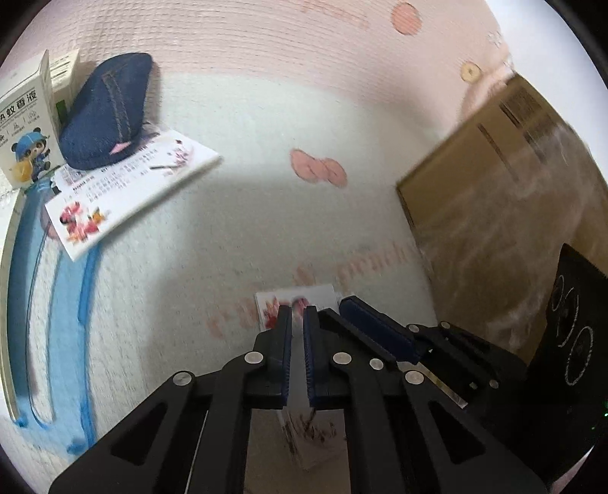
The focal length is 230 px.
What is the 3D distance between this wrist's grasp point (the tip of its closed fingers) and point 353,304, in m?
0.037

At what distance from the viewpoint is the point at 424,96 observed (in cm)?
31.4

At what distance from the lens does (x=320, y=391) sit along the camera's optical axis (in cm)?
6.8

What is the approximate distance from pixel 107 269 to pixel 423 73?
0.493 m

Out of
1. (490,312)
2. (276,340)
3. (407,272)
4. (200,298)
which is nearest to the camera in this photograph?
(276,340)

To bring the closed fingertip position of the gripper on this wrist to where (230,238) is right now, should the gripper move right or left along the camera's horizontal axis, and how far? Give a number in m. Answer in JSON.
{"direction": "left", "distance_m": 0.042}

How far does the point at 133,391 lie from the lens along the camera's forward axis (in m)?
0.078

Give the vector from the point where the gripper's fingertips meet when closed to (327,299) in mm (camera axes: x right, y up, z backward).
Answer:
(18, 5, -19)

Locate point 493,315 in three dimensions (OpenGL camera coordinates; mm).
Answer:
(157, -50, -138)

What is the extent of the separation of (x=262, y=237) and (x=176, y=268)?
2.20 inches

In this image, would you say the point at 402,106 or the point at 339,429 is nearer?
the point at 339,429

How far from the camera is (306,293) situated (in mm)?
144

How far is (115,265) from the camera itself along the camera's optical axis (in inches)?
3.87

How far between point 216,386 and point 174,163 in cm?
14.0

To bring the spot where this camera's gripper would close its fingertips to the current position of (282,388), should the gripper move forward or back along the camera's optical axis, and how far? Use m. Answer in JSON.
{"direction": "back", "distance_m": 0.060}

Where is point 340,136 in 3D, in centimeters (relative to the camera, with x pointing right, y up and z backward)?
(4.3, 12.9, -23.1)

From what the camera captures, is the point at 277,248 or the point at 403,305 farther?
the point at 403,305

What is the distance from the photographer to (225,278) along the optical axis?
12.5cm

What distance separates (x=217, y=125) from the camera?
16.4cm

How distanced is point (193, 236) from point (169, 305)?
0.139ft

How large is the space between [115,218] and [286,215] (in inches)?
4.45

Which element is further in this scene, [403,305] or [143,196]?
[403,305]

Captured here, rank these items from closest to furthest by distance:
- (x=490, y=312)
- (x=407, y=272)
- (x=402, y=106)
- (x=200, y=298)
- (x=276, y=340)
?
(x=276, y=340) < (x=200, y=298) < (x=490, y=312) < (x=407, y=272) < (x=402, y=106)

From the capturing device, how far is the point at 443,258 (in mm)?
183

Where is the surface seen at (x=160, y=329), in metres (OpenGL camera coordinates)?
(-0.072, -0.038, -0.099)

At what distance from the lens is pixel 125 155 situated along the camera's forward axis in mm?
114

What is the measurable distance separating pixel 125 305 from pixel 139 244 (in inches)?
1.40
